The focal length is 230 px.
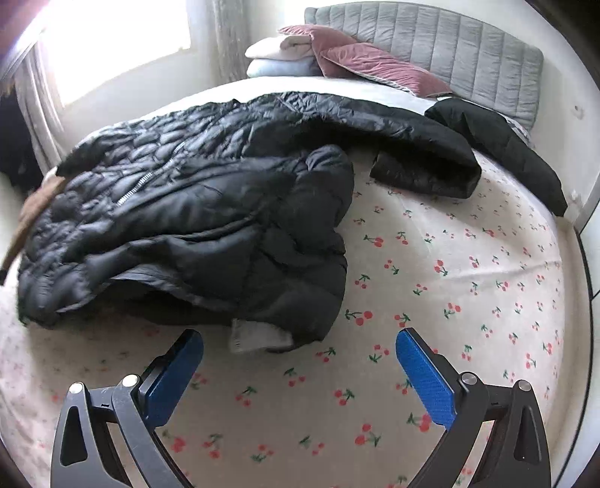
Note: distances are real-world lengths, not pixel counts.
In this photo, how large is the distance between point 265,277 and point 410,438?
138 millimetres

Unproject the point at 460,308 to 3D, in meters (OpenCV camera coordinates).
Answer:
(0.136, 0.040, 0.158)

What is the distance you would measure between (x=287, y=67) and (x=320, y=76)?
25.1 cm

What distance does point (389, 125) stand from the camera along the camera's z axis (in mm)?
233

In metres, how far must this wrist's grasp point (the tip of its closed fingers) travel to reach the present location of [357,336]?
0.048

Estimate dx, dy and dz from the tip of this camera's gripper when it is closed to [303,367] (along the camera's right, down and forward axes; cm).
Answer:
(0.1, 3.4, 1.2)

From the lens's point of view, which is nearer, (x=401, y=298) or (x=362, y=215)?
(x=401, y=298)

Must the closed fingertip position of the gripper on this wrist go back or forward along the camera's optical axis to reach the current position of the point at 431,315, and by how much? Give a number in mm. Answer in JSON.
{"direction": "forward", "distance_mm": 28}

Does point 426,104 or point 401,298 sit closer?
point 401,298

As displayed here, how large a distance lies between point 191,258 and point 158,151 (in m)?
0.382

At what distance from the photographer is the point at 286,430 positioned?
0.115 meters

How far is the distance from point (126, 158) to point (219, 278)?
0.457 m

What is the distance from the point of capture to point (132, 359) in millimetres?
138

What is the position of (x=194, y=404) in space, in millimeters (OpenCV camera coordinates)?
(-72, 97, 123)

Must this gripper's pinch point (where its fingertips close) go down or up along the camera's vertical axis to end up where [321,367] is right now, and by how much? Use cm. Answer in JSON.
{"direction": "down", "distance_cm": 3.3}

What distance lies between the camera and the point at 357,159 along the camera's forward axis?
30.4 centimetres

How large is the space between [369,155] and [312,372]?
29.1 centimetres

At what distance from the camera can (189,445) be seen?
10.3cm

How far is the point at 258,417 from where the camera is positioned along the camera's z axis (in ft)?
0.394

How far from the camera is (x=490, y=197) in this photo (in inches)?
10.20

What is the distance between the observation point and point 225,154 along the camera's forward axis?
0.911ft

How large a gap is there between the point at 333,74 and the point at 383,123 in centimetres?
118.1

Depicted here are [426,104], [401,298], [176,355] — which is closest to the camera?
[176,355]

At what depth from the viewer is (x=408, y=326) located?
0.154 metres

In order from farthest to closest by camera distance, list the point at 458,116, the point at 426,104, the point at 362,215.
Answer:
the point at 426,104
the point at 458,116
the point at 362,215

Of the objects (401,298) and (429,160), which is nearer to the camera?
(401,298)

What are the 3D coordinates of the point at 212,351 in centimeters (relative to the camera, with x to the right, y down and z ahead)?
(-6.3, 6.5, 14.8)
